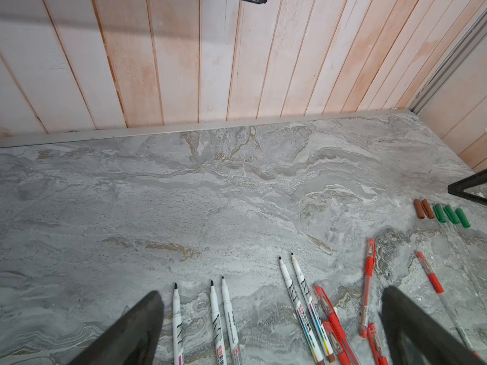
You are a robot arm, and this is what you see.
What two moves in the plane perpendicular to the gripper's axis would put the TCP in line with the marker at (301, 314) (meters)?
The sideways and vertical offset from the gripper's axis to the marker at (301, 314) is 0.038 meters right and 0.201 meters down.
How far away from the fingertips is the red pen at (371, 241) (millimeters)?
Looks like 346 millimeters.
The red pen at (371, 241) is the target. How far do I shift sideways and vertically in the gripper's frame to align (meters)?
Move the gripper 0.173 meters right and 0.190 meters down.
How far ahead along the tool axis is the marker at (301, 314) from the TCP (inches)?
4.7 inches forward.
